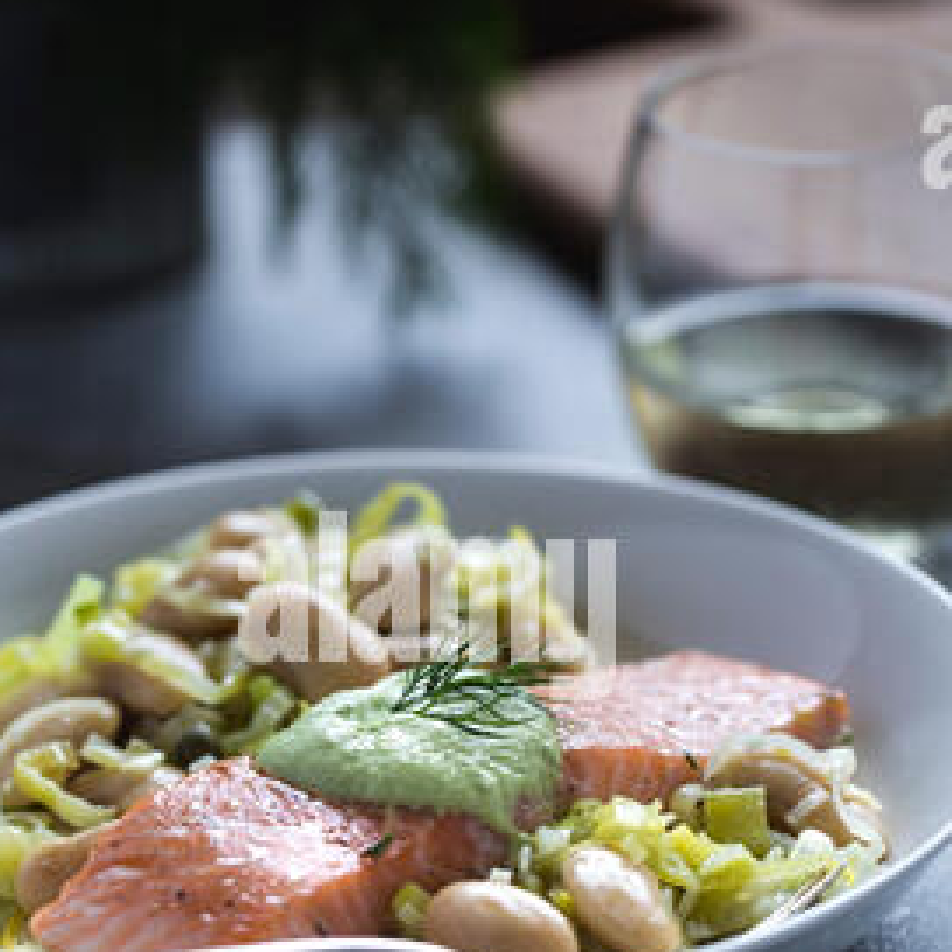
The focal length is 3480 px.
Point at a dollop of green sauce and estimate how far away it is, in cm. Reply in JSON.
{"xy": [421, 754], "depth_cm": 68.5}
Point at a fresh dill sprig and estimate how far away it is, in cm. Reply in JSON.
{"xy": [470, 691], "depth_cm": 71.1}
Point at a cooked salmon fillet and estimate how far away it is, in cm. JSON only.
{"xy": [362, 855], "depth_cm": 66.6}
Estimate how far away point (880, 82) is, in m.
0.919
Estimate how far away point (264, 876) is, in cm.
65.9
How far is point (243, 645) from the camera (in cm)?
75.0
